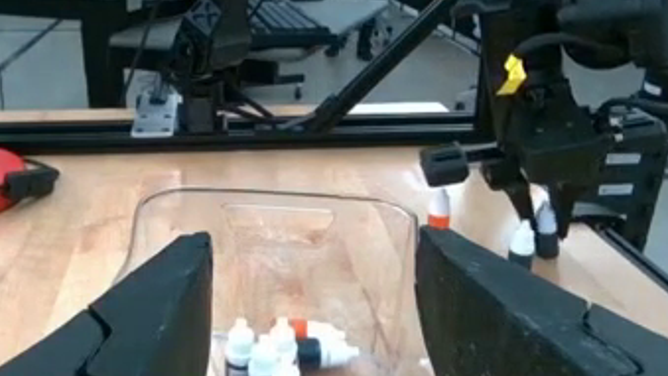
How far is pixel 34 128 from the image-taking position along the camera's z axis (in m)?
0.737

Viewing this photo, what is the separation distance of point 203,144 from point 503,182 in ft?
1.160

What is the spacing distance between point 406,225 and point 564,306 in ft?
1.726

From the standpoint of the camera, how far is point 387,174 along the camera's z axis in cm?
70.5

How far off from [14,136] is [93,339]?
2.434 ft

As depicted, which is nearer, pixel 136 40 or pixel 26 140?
pixel 26 140

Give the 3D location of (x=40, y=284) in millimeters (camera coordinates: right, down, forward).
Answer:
(-228, 75, 475)

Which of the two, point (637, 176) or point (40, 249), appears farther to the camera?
point (637, 176)

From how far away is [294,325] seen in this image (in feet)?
1.407

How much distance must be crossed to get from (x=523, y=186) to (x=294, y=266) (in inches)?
7.75

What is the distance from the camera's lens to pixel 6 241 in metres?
0.528

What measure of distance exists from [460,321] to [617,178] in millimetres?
816

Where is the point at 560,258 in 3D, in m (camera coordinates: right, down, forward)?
(0.185, 0.057, 0.564)

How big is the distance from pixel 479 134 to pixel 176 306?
75.5cm

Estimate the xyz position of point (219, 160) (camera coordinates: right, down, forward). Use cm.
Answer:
(-13.1, -3.1, 71.3)

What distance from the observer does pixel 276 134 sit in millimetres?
757

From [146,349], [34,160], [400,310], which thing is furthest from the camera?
[34,160]

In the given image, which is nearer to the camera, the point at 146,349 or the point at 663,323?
the point at 146,349

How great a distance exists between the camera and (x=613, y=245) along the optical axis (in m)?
0.591

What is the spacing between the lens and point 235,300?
0.478 meters

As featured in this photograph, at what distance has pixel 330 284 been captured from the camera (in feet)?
1.663

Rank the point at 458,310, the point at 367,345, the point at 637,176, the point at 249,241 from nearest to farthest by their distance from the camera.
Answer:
the point at 458,310
the point at 367,345
the point at 249,241
the point at 637,176

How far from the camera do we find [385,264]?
540 mm
